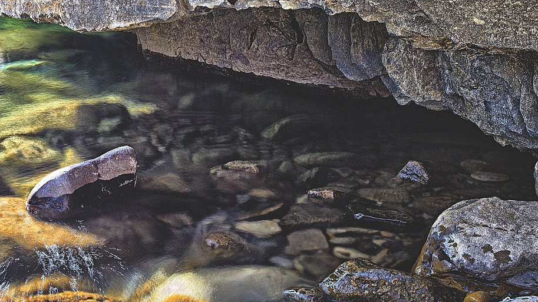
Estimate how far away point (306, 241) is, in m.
4.879
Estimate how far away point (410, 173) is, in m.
5.852
